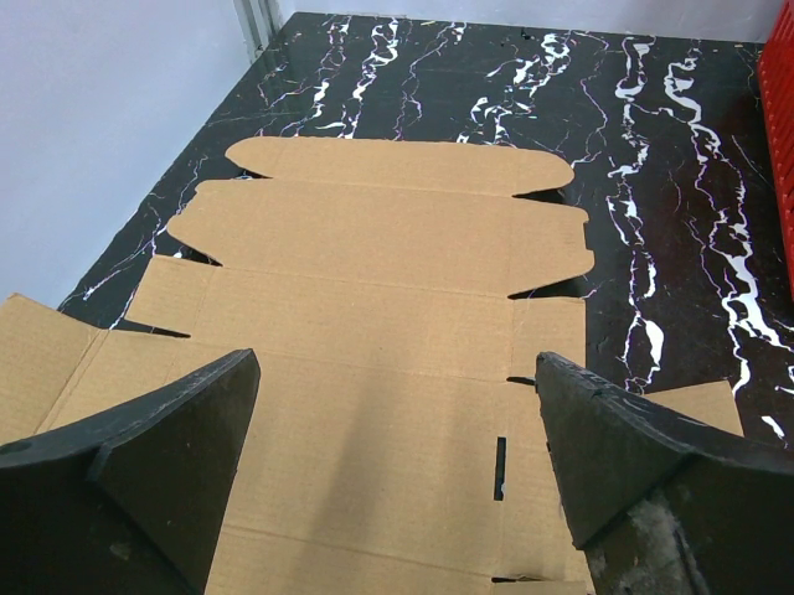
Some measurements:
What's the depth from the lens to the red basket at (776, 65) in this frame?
13.4 in
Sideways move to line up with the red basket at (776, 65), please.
right by 10.5 in
